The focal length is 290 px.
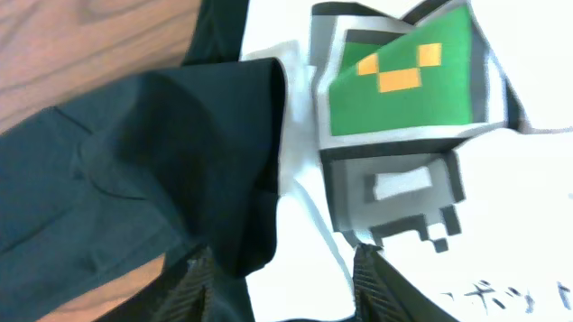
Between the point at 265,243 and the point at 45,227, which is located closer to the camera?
the point at 265,243

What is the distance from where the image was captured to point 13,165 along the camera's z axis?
8.77 inches

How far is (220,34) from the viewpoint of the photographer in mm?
168

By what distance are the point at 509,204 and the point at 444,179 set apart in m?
0.03

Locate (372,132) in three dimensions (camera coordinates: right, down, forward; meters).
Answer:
(0.038, -0.013, 0.129)

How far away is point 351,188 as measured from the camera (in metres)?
0.13

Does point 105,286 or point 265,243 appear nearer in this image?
point 265,243

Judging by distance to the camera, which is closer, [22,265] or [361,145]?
[361,145]

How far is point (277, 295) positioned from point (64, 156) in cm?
18.4

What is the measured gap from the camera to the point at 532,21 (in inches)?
4.41

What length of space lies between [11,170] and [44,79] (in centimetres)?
7.5

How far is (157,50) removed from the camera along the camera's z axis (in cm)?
19.9

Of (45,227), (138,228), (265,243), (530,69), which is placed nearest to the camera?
(530,69)

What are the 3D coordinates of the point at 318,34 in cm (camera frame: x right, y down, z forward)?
(1.7, -6.5, 14.9)

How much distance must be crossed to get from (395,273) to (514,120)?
0.09 meters

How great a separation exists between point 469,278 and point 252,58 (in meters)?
0.15

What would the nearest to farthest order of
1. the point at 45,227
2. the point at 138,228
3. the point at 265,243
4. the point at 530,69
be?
the point at 530,69 → the point at 265,243 → the point at 138,228 → the point at 45,227

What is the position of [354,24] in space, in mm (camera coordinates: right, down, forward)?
(33, -66, 141)

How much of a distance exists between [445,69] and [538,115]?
3.8 cm

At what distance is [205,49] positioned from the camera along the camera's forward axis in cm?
17.2

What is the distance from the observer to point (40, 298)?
22.1cm

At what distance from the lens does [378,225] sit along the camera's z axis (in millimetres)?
125

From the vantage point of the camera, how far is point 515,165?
0.12m
